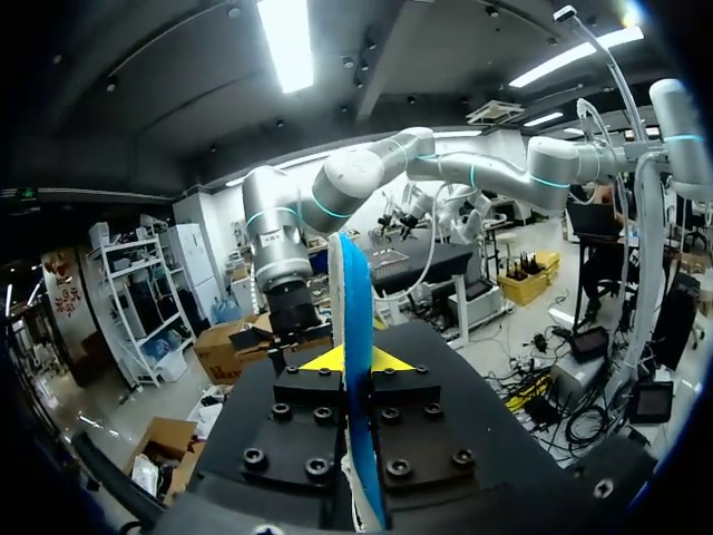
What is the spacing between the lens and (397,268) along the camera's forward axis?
55.07 inches

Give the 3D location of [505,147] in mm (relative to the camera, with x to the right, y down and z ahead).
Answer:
(3710, -2887, 4615)

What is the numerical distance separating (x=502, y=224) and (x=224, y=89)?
12.820 feet

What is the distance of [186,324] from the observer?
278.6cm

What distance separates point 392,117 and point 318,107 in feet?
5.071

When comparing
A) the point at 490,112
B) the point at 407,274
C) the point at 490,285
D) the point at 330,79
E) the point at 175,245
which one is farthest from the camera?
the point at 490,112

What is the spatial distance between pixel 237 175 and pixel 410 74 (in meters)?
3.874

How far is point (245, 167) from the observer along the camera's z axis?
13.335ft

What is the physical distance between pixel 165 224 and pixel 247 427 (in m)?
4.043

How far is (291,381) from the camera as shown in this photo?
7.7cm

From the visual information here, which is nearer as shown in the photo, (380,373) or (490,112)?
(380,373)

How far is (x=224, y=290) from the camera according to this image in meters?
4.083

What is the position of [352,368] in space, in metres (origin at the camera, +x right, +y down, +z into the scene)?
(-0.002, 0.043, 0.088)

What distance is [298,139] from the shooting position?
408.9cm

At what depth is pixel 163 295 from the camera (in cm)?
262.0

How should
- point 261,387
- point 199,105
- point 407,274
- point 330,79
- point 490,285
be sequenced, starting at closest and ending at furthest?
point 261,387, point 407,274, point 490,285, point 199,105, point 330,79

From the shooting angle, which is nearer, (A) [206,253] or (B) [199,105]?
(B) [199,105]

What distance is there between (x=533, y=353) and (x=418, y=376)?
69.46 inches

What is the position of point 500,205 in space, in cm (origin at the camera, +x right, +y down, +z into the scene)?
(353.1, -139.2, 498.5)

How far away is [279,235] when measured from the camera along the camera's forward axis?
1.191 feet

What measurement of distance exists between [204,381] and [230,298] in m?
2.190

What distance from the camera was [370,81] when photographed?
2.647 m

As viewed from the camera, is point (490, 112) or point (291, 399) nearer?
point (291, 399)
